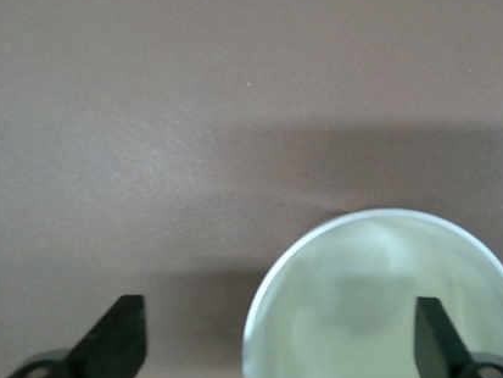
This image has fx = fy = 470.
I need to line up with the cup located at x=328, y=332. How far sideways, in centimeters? 1.8 cm to the right.
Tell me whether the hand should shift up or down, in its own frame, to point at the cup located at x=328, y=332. Down.
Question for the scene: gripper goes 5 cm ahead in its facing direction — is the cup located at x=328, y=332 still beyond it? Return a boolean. false
